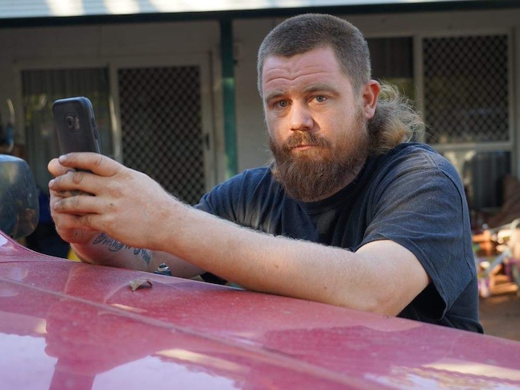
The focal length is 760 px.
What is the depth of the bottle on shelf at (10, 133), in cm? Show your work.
Opposite edges: (10, 122), (10, 145)
Physical span ≈ 26.4 cm
Span in the image = 145 - 122 = 23 px
Depth = focal length * physical span / span in the image = 760 * 26.4 / 23 = 872.3 cm
